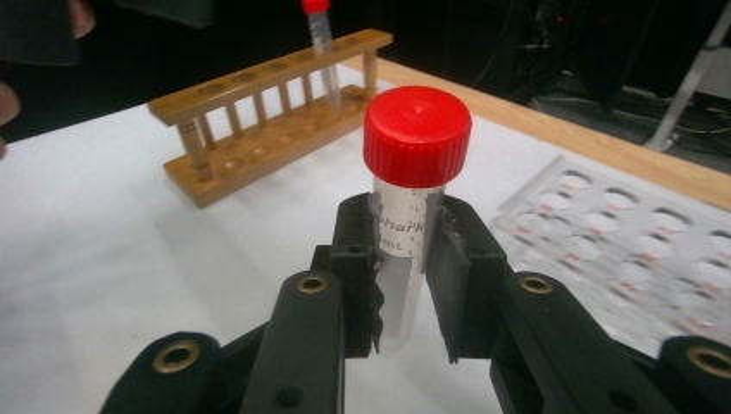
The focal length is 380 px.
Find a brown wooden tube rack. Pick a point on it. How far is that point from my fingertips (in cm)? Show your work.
Where the fingertips would meet: pixel (394, 228), depth ≈ 11.2 cm
Brown wooden tube rack: pixel (224, 163), depth ≈ 34.1 cm
Ahead = object depth - fingertip depth = 34.1 - 11.2 = 22.9 cm
Right of the fingertips ≈ -13.6 cm
Down from the fingertips ≈ -4.6 cm
Distance = sqrt(ahead^2 + right^2 + down^2) = sqrt(22.9^2 + (-13.6)^2 + (-4.6)^2) = 27.0 cm
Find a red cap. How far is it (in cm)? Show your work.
Location: (418, 126)
Opposite edges: (364, 137), (468, 137)
Apparent span = 468 - 364 = 104 px
True span ≈ 1.7 cm
Distance = focal length * true span / apparent span = 380 * 1.7 / 104 = 6.2 cm
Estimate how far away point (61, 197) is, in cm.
33.3
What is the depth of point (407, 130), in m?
0.059
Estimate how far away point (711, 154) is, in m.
1.400
